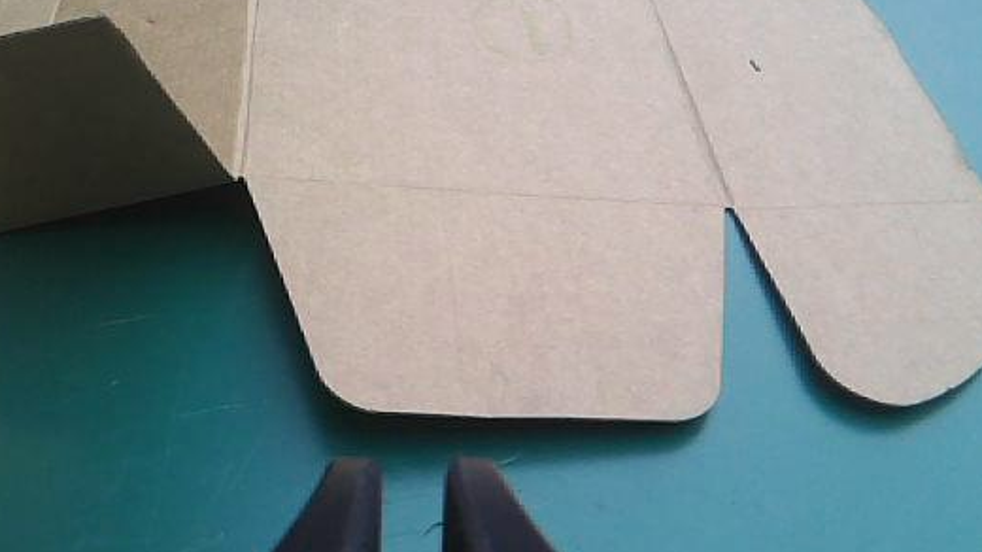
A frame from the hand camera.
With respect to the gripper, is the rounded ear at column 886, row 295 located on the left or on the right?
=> Looks like right.
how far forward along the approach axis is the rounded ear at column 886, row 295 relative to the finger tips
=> Close to 19.6cm.
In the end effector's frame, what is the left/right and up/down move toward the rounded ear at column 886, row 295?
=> It's 16.4cm to the right and 4.5cm down.
